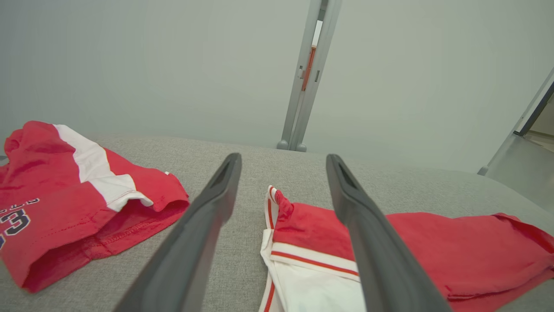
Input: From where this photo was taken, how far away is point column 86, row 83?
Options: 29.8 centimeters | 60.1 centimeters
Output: 60.1 centimeters
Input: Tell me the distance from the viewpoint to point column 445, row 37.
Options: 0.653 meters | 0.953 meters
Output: 0.653 meters
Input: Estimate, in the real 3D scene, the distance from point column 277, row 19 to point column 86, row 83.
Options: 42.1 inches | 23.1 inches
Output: 23.1 inches
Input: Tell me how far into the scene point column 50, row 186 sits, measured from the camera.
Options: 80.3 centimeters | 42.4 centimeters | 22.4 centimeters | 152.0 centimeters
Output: 22.4 centimeters
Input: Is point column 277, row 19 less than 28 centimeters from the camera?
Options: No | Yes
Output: No
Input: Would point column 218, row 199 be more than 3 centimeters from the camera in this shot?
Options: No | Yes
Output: Yes
